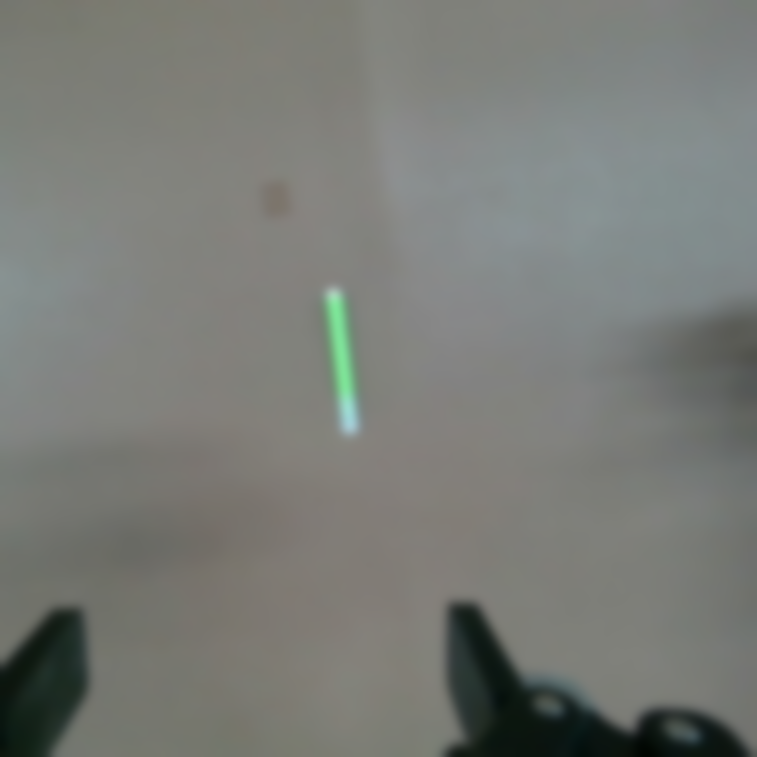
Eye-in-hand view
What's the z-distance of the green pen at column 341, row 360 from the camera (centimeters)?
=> 56.7 cm.
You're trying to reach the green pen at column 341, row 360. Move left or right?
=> Right.
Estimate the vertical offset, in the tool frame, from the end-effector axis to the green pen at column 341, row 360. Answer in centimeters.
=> Up 5.0 cm.
